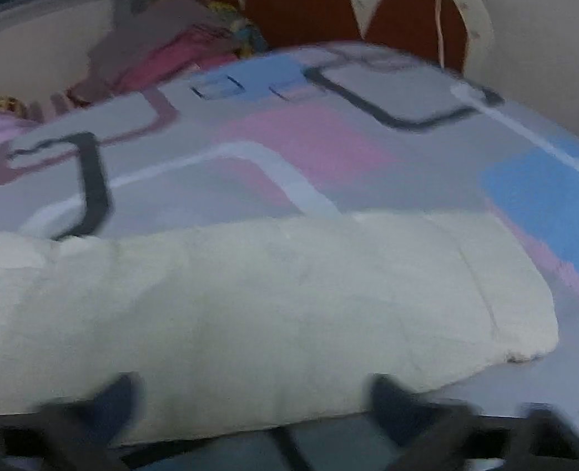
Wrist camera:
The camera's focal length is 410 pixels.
the point at (119, 241) depth (from camera) ... 11.8 inches
camera range to the bedspread @ (310, 145) ... 16.5 inches
farther one between the point at (149, 274) and the point at (107, 0) ... the point at (107, 0)
closest to lens, the point at (173, 125) or the point at (370, 319) ... the point at (370, 319)
the point at (452, 304) z distance from camera ... 9.9 inches
camera depth of the point at (371, 190) ... 14.0 inches
Distance (the bedspread @ (310, 145), the point at (107, 0)) ... 65.2 inches
